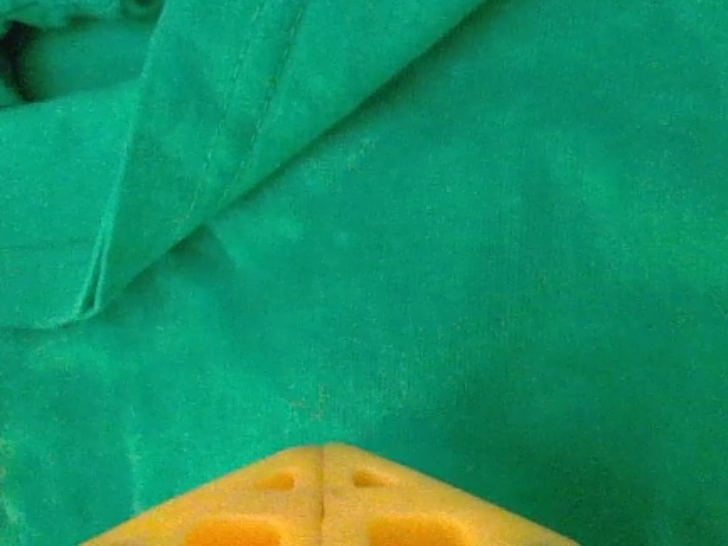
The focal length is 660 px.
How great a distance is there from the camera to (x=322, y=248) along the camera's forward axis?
12.9 centimetres

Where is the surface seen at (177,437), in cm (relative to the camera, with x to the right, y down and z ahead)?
(-4.2, 3.7, 14.9)

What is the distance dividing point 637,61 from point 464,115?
2.8 cm

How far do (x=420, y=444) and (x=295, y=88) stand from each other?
6.8 centimetres

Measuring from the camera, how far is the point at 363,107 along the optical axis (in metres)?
0.121

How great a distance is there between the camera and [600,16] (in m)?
0.099

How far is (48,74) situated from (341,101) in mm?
100

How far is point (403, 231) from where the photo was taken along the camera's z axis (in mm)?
120

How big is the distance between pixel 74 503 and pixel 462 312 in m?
0.116

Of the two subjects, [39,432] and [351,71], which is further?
[39,432]

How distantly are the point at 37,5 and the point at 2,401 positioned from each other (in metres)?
0.105

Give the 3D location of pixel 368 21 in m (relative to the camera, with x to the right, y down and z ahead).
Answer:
(0.001, -0.042, 0.107)

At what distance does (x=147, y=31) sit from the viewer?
14.8 centimetres

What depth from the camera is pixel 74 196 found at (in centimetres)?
15.1

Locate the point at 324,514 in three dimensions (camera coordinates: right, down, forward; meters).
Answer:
(-0.004, 0.026, 0.072)

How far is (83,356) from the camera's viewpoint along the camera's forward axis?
16.1 cm

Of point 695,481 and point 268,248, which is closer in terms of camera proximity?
point 695,481

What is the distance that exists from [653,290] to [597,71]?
0.112ft

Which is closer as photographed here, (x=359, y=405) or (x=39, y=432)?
(x=359, y=405)

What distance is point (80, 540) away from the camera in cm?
16.6

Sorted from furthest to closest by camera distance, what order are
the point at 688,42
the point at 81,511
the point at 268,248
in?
the point at 81,511 → the point at 268,248 → the point at 688,42

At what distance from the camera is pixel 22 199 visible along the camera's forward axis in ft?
0.521

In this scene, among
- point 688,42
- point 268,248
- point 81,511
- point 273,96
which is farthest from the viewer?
point 81,511
